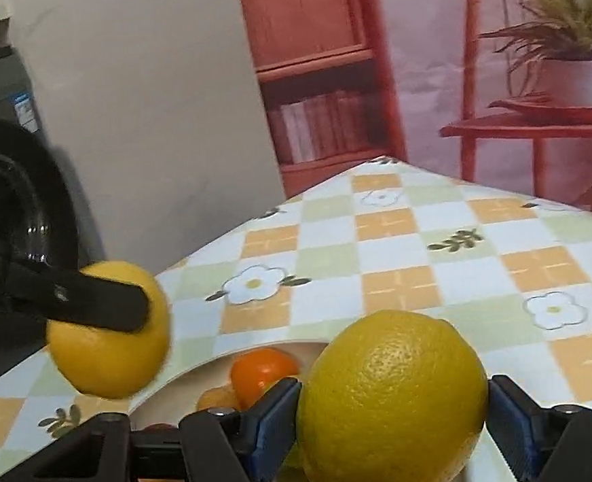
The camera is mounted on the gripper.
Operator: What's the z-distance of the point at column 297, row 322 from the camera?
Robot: ~359 mm
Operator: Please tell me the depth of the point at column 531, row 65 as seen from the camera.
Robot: ~716 mm
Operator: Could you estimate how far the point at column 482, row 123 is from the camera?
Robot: ~776 mm
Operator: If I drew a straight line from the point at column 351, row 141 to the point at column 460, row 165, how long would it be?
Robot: ~191 mm
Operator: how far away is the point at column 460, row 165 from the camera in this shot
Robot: ~816 mm
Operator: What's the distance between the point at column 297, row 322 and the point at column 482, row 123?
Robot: ~575 mm
